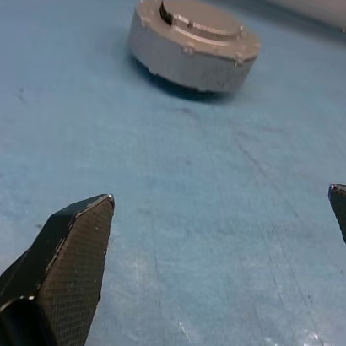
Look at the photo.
Could you tell me whether the lid @ (203,18) would fit into a gap 0.1 m wide? (Y/N)
Y
